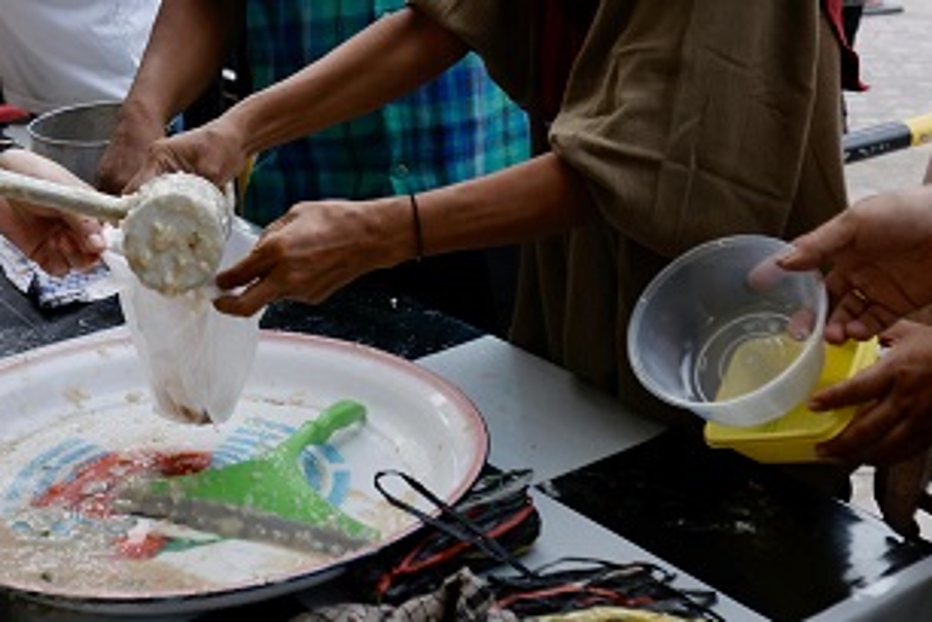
distance from camera to the green plastic scoop seen at (260,495)?
Options: 0.72 m | 1.23 m | 2.08 m
1.23 m
